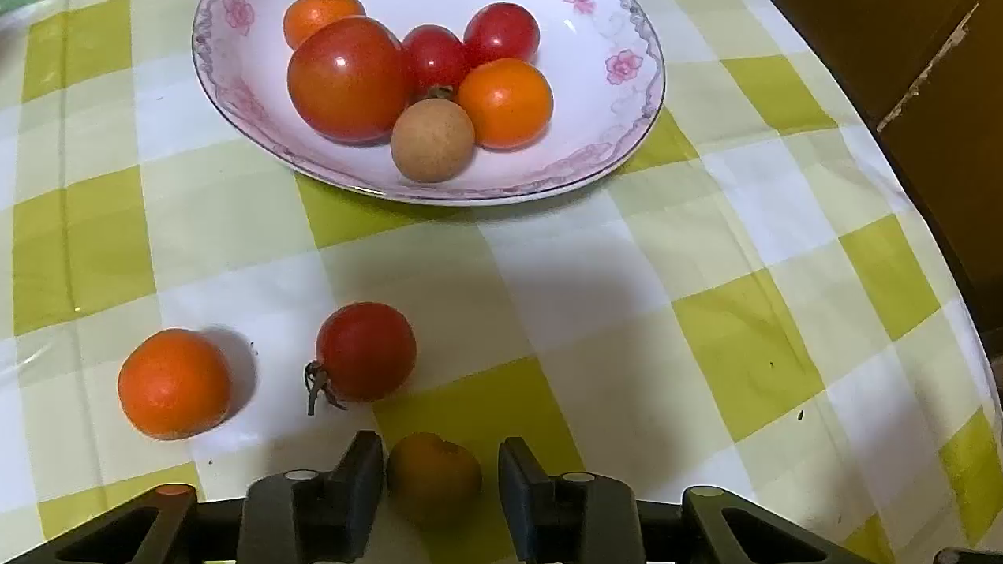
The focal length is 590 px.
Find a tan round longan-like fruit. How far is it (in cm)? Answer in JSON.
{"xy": [432, 140], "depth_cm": 18.1}
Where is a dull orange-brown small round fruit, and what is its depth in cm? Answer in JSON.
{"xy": [433, 477], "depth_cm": 15.3}
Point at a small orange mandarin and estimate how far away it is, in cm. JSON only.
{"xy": [175, 384], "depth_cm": 14.2}
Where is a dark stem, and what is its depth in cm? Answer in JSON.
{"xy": [316, 377], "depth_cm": 16.1}
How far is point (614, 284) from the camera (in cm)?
20.5
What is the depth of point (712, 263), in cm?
21.6
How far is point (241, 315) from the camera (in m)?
0.179
